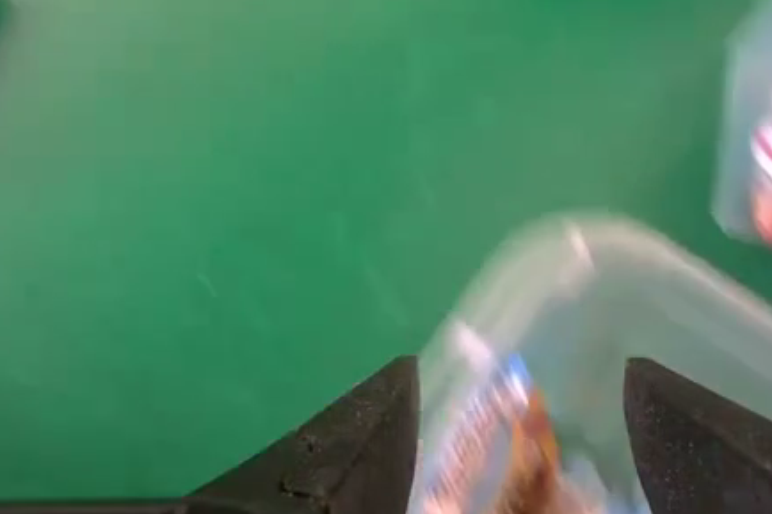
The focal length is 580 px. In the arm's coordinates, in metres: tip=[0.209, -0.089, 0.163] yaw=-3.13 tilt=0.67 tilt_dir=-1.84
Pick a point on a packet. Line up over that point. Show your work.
Packet: at (493, 488)
Spot straight below the gripper: (461, 407)
Error right in the picture: about 0.010 m
Error up in the picture: about -0.023 m
Picture right, in the arm's axes = (cos(yaw), sin(yaw)) = (cos(-3.13), sin(-3.13)) = (-1.000, -0.012)
Picture up, in the arm's axes = (-sin(yaw), cos(yaw)) = (0.012, -1.000)
Move = error right * picture right + error up * picture up = 0.010 * (-1.000, -0.012) + (-0.023) * (0.012, -1.000) = (-0.010, 0.023) m
Target = tip + move = (0.209, -0.089) + (-0.010, 0.023) = (0.199, -0.066) m
Distance to move = sqrt((-0.010)^2 + 0.023^2) = 0.025 m
Lined up before the move (within 0.02 m)? 0.025 >= 0.02, so no
